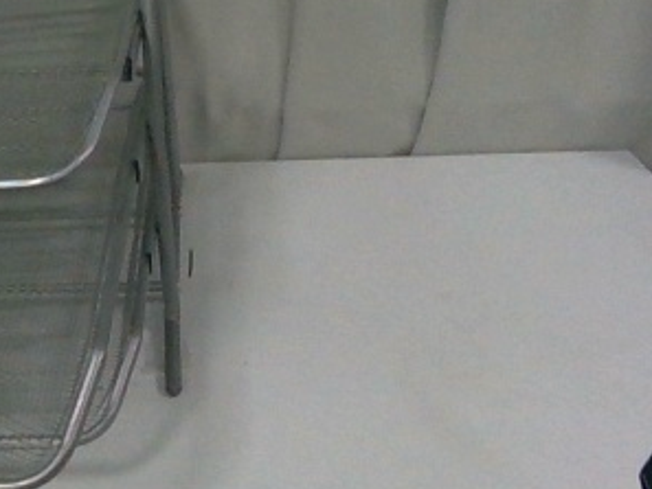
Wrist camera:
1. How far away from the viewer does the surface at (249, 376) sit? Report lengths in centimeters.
51.9 centimeters.
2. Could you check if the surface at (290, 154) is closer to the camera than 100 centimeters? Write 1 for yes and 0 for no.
1
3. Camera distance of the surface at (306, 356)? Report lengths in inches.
21.2 inches.
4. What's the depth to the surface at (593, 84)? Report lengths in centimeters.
74.4 centimeters.
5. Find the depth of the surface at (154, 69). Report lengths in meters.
0.462 meters.
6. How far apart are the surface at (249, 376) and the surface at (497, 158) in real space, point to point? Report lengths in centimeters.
35.8 centimeters.
